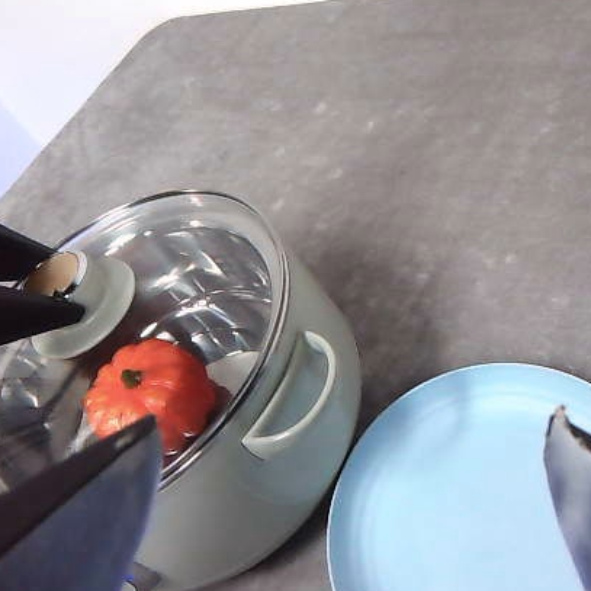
the plate at [488, 510] depth from viewpoint = 0.39 m
sideways and up-down TCP shift to the plate at [488, 510] = 0.08 m to the right, 0.18 m down
the orange-red pumpkin at [151, 384] L/R of the gripper = left
approach-axis distance from fingertips to the orange-red pumpkin at [151, 384] = 0.25 m
